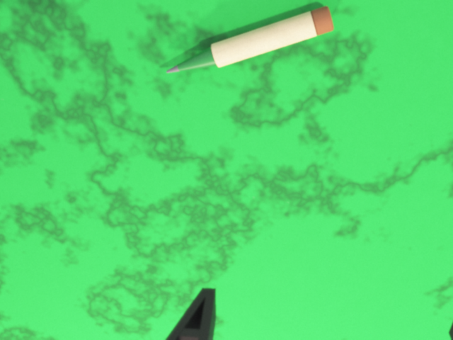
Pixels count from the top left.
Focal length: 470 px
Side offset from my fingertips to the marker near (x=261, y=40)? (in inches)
1.0 in left to line up with the marker near (x=261, y=40).
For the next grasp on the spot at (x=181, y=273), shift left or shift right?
Left.
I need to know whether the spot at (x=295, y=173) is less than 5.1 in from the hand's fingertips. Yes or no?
no
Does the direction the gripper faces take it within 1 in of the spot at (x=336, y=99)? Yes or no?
no
